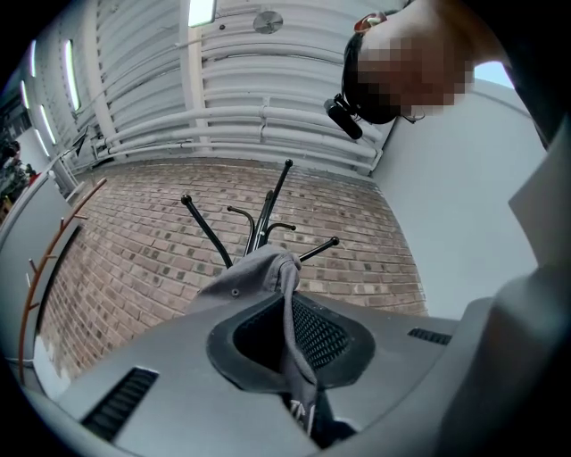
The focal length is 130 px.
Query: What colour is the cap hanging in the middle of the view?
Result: The cap is grey.
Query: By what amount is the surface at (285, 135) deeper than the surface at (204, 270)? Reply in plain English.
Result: 41.5 cm.
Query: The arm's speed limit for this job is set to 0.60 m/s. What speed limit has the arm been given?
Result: 0.60 m/s
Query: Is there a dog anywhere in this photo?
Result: No, there is no dog in view.
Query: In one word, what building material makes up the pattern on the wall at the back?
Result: Brick
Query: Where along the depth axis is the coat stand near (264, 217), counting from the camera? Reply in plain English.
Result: Depth: 37.3 cm.
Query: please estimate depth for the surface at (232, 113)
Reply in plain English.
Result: The surface at (232, 113) sits about 82.0 cm away.
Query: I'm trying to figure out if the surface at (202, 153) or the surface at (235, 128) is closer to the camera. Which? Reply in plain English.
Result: Looks like the surface at (235, 128).
